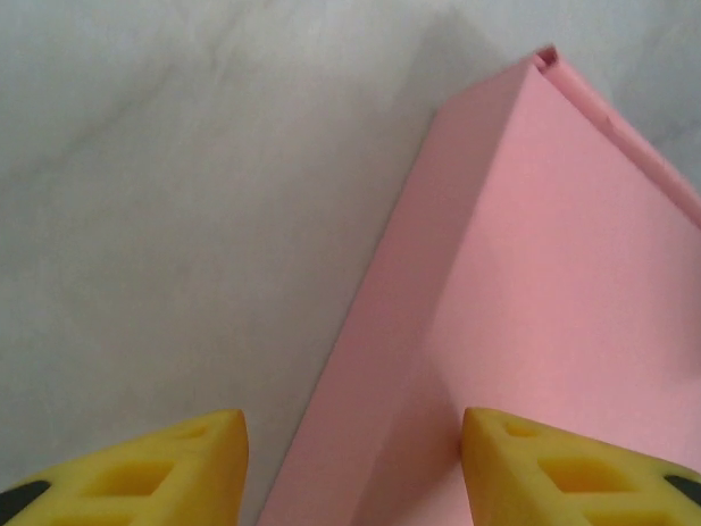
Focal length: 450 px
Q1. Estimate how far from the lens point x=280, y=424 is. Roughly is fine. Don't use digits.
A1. twelve centimetres

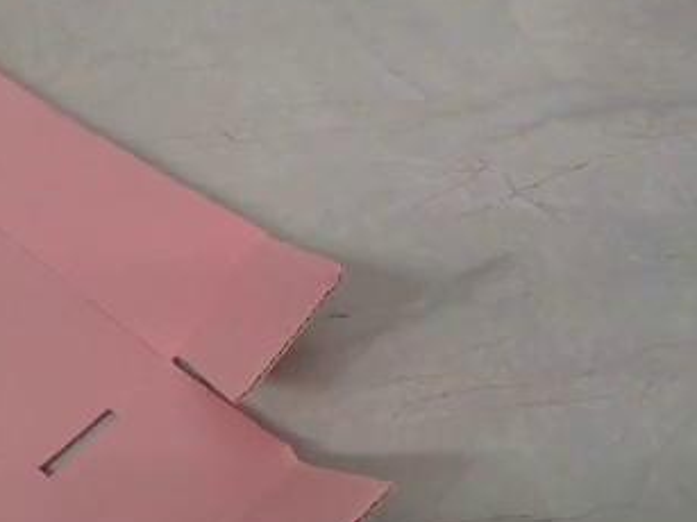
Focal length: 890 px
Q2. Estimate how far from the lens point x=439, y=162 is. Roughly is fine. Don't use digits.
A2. twenty-five centimetres

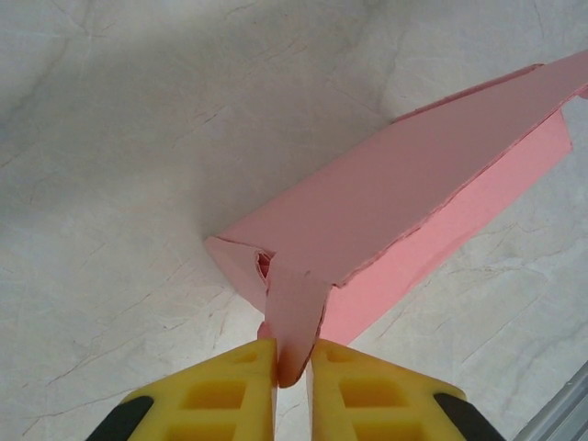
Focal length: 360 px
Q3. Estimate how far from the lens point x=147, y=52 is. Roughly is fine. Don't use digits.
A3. nineteen centimetres

